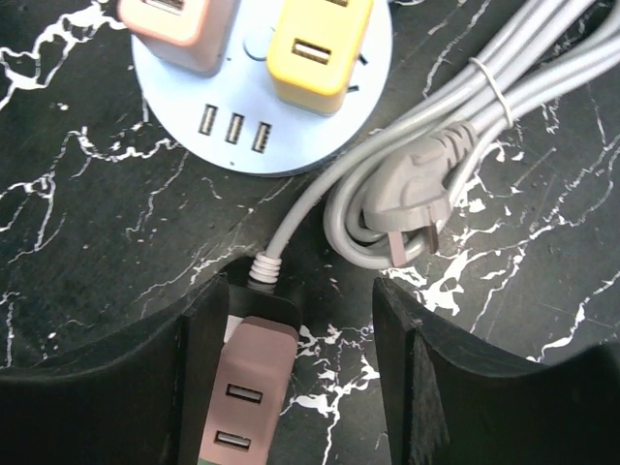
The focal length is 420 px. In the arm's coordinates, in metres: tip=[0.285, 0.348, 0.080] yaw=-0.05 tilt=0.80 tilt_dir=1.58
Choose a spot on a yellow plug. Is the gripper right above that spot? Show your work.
Yellow plug: pixel (323, 24)
Going straight down, the gripper lands at: (310, 261)
Gap right in the image ≈ 0.010 m
Gap up in the image ≈ 0.084 m
Image right, in the arm's axes = (cos(yaw), sin(yaw)) = (cos(-0.05), sin(-0.05)) = (0.999, -0.050)
Image up, in the arm's axes = (-sin(yaw), cos(yaw)) = (0.050, 0.999)
Move = gap right × image right + gap up × image up = 0.010 × (0.999, -0.050) + 0.084 × (0.050, 0.999) = (0.014, 0.083) m
Goal = tip + move = (0.285, 0.348) + (0.014, 0.083) = (0.299, 0.431) m
Distance to move = √(0.014² + 0.083²) = 0.084 m
Lined up (within 0.02 m)? 0.084 ≥ 0.02, so no
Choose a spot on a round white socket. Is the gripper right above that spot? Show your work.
Round white socket: pixel (220, 111)
Going straight down, the gripper lands at: (310, 261)
Gap right in the image ≈ -0.035 m
Gap up in the image ≈ 0.068 m
Image right, in the arm's axes = (cos(yaw), sin(yaw)) = (cos(-0.05), sin(-0.05)) = (0.999, -0.050)
Image up, in the arm's axes = (-sin(yaw), cos(yaw)) = (0.050, 0.999)
Move = gap right × image right + gap up × image up = -0.035 × (0.999, -0.050) + 0.068 × (0.050, 0.999) = (-0.032, 0.070) m
Goal = tip + move = (0.285, 0.348) + (-0.032, 0.070) = (0.253, 0.418) m
Distance to move = √((-0.032)² + 0.070²) = 0.077 m
Lined up (within 0.02 m)? 0.077 ≥ 0.02, so no
